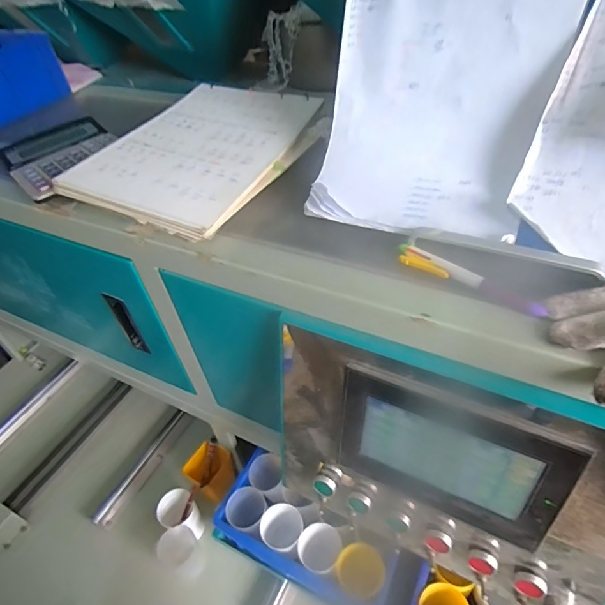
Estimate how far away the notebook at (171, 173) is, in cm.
54.7
